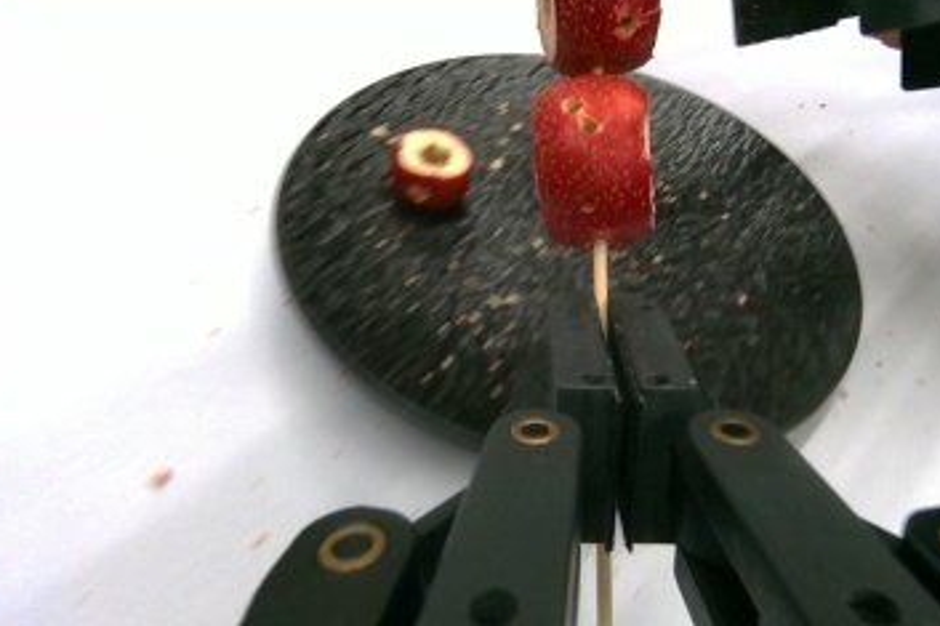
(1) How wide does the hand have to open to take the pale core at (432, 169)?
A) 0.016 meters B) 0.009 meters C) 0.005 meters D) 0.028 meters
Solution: D) 0.028 meters
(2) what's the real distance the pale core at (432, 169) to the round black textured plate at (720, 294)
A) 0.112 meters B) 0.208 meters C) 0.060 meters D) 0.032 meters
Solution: A) 0.112 meters
